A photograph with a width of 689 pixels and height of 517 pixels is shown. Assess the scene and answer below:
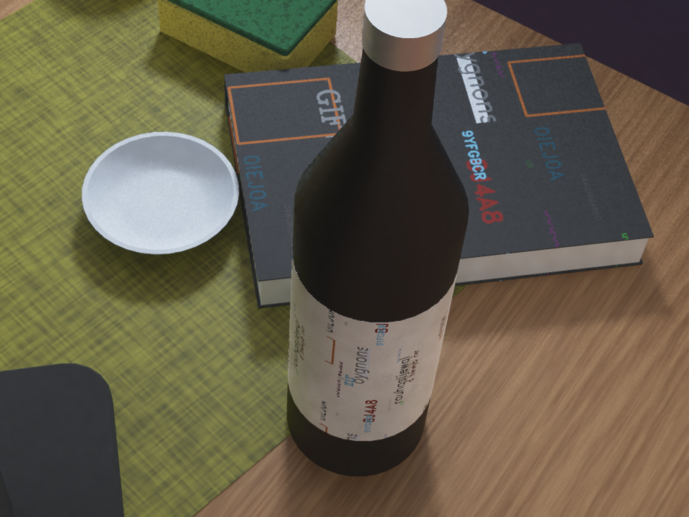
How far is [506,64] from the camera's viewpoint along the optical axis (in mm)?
848

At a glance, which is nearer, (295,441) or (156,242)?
(295,441)

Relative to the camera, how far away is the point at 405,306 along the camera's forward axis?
0.576m

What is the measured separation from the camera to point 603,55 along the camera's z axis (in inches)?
43.10

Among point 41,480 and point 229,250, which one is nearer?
point 41,480

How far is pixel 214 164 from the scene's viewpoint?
2.647ft

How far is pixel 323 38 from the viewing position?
2.873 ft

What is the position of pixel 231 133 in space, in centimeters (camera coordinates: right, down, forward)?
(-7.1, -7.9, 83.9)

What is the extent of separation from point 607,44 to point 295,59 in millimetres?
344

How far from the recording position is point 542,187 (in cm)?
79.1

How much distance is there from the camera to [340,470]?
27.62 inches

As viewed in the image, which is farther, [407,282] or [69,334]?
[69,334]

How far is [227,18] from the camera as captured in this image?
0.845 m

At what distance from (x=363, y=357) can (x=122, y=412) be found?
0.175m

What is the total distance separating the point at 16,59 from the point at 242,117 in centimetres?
16.7

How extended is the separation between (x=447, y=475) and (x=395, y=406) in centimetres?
8.0

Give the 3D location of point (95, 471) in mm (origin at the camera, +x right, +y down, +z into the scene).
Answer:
(-129, 110, 688)
